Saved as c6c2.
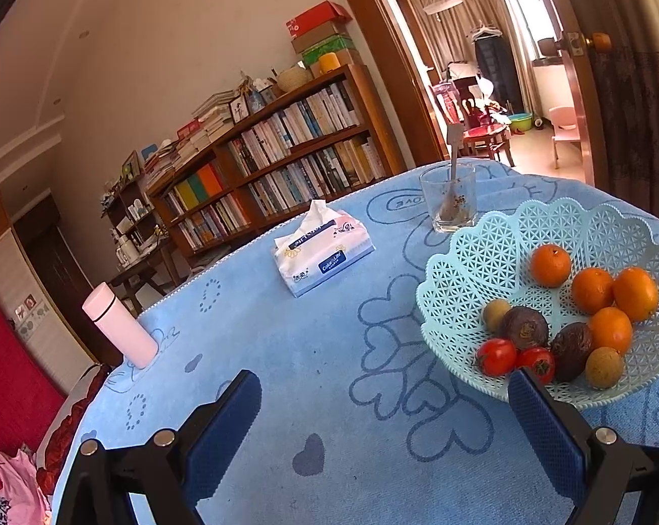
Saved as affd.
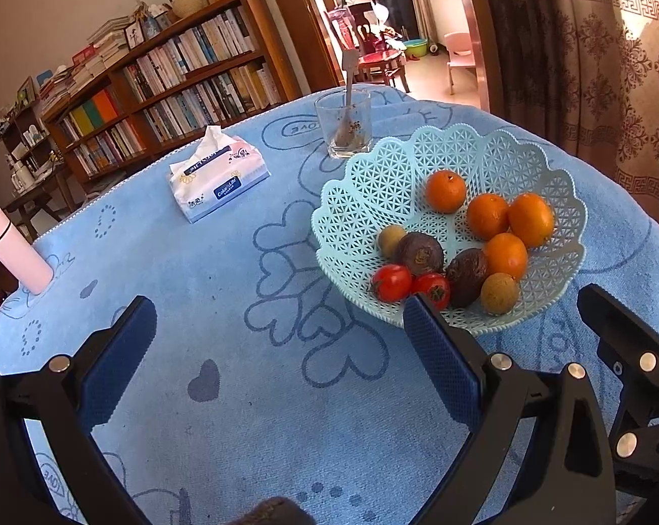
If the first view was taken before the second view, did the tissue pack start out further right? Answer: Yes
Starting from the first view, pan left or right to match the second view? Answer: Right
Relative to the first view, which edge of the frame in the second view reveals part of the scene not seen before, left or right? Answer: Right
